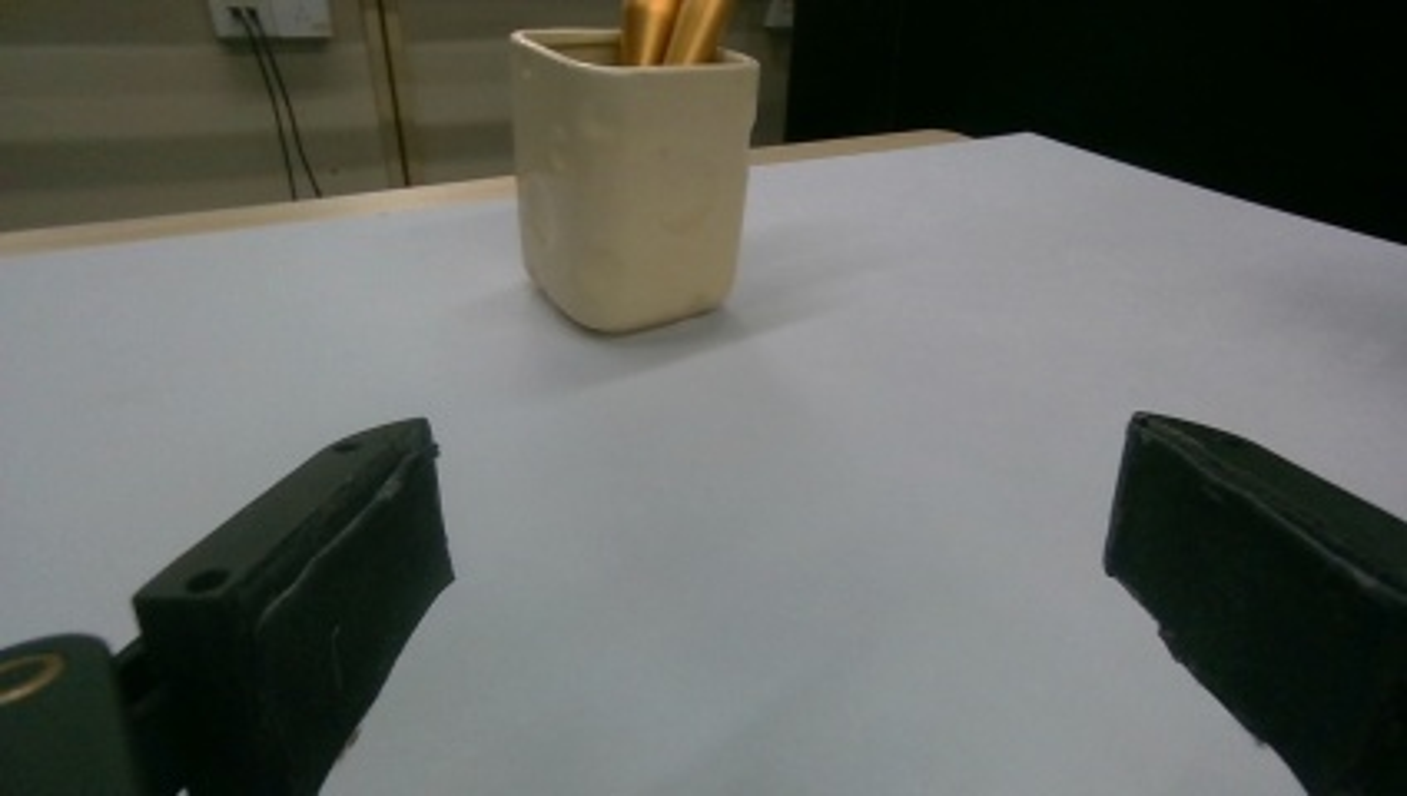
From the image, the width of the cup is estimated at 9.5 centimetres.
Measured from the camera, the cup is 25.8 centimetres away.
